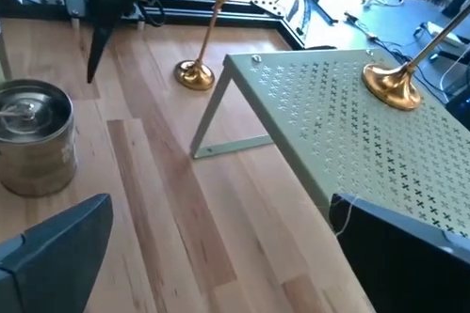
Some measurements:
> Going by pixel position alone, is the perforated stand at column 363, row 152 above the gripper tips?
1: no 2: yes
2
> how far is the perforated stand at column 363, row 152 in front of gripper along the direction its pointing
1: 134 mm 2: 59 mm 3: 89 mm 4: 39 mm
1
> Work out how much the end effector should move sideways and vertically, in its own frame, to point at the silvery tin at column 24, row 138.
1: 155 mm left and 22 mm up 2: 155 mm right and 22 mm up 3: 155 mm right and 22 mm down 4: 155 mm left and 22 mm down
4
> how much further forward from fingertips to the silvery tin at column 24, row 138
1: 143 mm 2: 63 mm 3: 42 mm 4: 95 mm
1
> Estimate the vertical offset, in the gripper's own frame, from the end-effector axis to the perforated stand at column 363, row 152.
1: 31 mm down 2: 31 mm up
1
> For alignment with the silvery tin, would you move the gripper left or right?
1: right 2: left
2
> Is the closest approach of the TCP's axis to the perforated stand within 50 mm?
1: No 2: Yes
1
